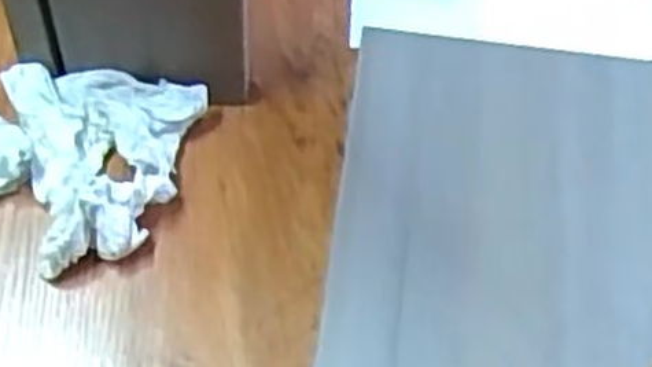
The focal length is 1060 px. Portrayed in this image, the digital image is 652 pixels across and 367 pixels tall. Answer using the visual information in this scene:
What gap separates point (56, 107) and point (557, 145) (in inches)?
9.13

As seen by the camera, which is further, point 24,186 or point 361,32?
point 361,32

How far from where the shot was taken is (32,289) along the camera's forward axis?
0.468m

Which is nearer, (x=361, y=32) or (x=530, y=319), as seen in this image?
(x=530, y=319)

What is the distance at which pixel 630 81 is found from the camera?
1.677ft

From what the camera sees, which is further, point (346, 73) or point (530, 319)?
point (346, 73)

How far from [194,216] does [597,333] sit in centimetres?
18.3

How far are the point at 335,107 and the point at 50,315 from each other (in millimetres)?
170

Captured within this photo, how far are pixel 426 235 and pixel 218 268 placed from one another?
0.307ft

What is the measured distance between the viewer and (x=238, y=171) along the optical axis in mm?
502

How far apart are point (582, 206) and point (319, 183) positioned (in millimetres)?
120

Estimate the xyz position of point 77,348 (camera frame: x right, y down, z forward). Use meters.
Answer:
(-0.108, 0.072, 0.456)

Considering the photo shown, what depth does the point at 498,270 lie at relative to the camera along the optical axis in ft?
1.528

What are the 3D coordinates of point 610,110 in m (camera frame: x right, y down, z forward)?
(0.130, -0.034, 0.497)

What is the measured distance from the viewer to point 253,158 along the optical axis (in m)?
0.506

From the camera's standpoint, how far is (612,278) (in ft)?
1.512

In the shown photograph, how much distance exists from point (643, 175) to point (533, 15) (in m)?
0.121

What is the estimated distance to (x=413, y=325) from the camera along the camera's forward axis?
0.452 m

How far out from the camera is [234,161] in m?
0.504

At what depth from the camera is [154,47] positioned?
489 mm

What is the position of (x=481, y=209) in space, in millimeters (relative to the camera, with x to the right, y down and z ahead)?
(68, 11, 477)
